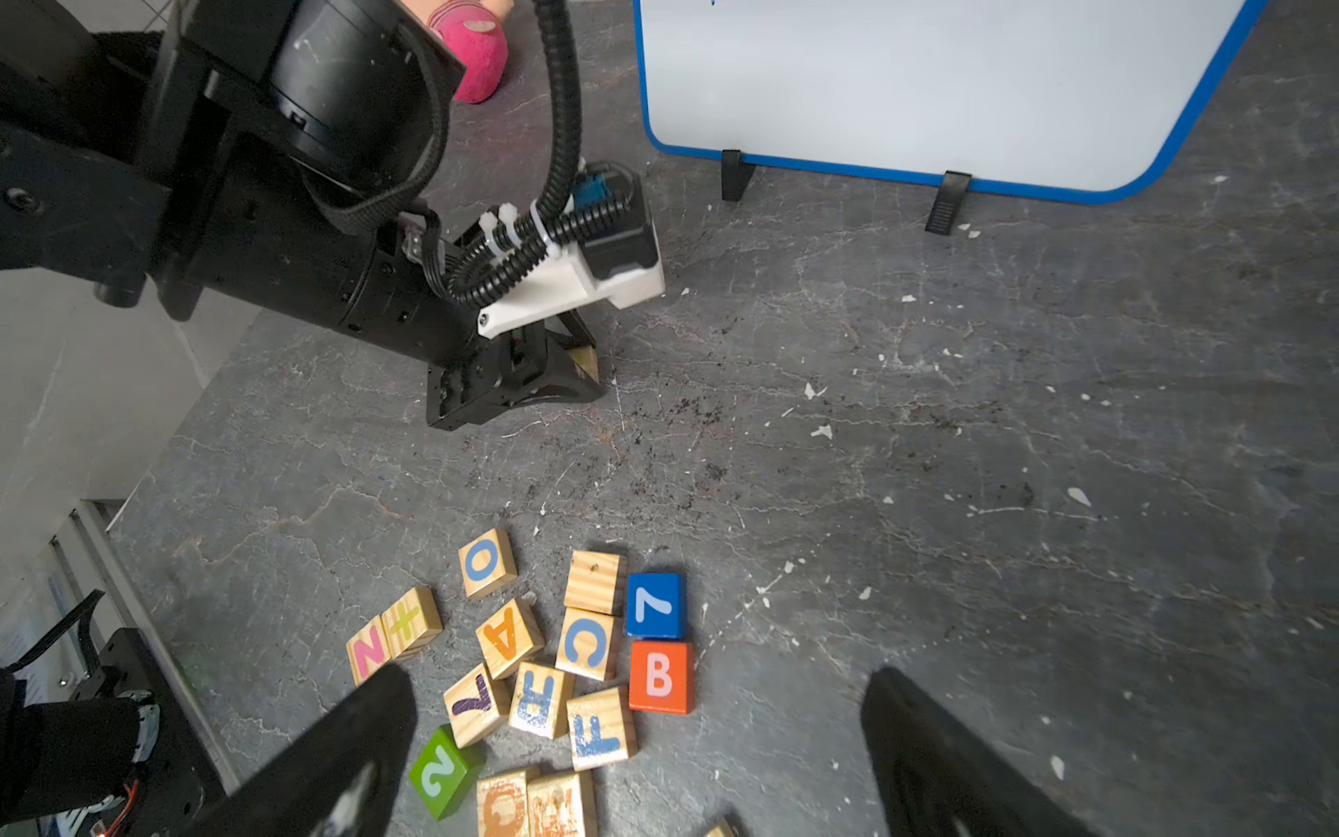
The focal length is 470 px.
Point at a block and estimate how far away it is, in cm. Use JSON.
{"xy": [508, 637], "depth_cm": 26.8}
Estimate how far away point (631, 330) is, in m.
0.334
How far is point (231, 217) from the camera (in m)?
0.159
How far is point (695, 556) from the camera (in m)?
0.262
